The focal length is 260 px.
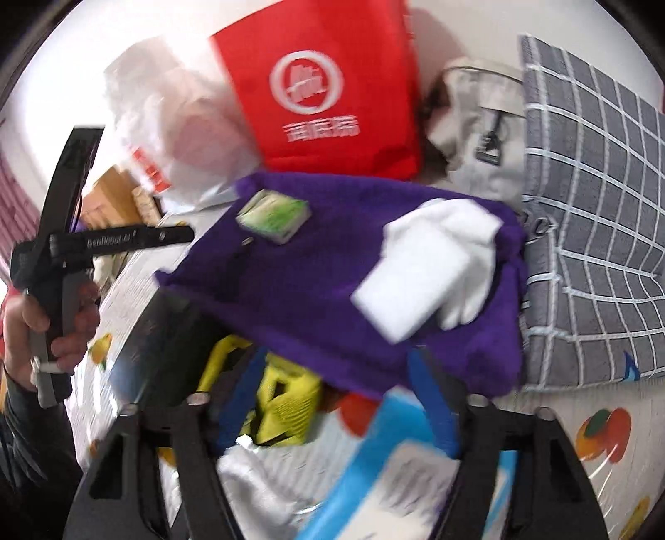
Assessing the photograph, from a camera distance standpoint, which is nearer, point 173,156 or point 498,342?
point 498,342

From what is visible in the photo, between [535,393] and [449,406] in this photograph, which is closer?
[449,406]

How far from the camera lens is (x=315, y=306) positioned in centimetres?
22.6

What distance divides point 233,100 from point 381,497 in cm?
57.4

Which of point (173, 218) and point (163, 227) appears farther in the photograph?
point (173, 218)

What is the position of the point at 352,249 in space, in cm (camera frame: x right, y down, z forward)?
(1.4, -3.3, 25.8)

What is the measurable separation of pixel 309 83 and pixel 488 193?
9.50 inches

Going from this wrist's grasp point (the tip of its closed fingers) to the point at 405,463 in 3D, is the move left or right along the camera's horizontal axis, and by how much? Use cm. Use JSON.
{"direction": "right", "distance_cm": 3.2}

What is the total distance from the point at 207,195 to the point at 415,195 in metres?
0.313

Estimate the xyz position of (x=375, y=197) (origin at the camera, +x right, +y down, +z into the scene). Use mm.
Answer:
(42, -96, 277)

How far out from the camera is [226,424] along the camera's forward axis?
0.216ft

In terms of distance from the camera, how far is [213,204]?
1.220ft

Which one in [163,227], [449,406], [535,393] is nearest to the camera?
[449,406]

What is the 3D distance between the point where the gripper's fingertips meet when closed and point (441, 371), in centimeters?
5.7

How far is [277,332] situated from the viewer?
0.186 meters

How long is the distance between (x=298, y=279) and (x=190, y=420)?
197 millimetres

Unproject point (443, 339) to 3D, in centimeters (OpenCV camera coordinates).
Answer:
(8.0, 4.3, 18.0)

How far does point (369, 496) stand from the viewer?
0.091 meters

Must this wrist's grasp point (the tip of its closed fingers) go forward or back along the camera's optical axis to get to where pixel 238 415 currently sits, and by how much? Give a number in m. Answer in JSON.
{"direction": "back", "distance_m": 0.053}

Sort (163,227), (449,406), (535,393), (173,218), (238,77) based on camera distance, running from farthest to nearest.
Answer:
1. (173,218)
2. (238,77)
3. (163,227)
4. (535,393)
5. (449,406)

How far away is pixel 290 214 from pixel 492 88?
27.0 centimetres

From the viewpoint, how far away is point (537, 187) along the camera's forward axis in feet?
0.515

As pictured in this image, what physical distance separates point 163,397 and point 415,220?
0.796ft

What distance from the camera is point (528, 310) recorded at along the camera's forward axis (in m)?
0.157

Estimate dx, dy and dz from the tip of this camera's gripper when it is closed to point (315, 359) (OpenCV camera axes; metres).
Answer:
(-0.016, 0.015, 0.037)

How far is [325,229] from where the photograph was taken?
0.283 metres

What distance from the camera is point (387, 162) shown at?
0.288 metres
